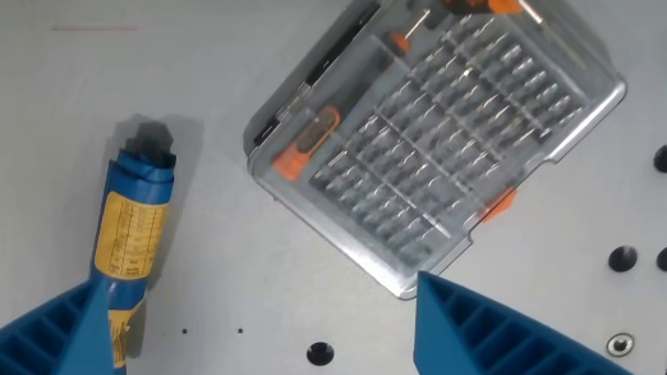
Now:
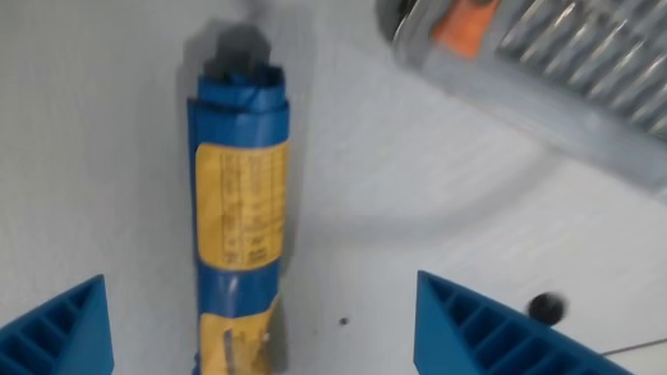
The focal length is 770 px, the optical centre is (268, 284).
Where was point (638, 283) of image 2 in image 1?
[382, 349]
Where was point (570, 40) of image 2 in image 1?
[355, 185]
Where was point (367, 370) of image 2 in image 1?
[194, 369]
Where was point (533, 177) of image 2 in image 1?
[325, 263]
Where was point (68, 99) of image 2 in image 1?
[29, 139]
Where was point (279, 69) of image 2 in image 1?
[174, 157]
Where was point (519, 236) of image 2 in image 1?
[311, 299]
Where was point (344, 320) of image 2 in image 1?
[185, 330]
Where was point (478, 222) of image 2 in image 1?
[286, 284]
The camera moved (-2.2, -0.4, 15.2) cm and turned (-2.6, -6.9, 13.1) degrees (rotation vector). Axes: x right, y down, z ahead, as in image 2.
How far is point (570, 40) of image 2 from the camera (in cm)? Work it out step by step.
In image 1: (355, 185)
Lens distortion: small
Corrected for the turn = (355, 185) rotated by (2.6, 6.9, -13.1) degrees = (421, 119)
Shift in x = 421 - 570 = -149 px
Pixels from centre = 421 - 268 = 153 px
Depth = (focal length * move right - pixels from centre * move ahead) / shift = (770 * (-2.2) - 153 * 15.2) / (-149) = (-1694 - 2325.6) / (-149) = -4019.6 / (-149) = 27.0 cm
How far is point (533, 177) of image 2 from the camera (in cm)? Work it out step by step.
In image 1: (325, 263)
Lens distortion: small
Corrected for the turn = (325, 263) rotated by (2.6, 6.9, -13.1) degrees = (409, 204)
Shift in x = 409 - 533 = -124 px
Pixels from centre = 409 - 268 = 141 px
Depth = (focal length * move right - pixels from centre * move ahead) / shift = (770 * (-2.2) - 141 * 15.2) / (-124) = (-1694 - 2143.2) / (-124) = -3837.2 / (-124) = 30.9 cm
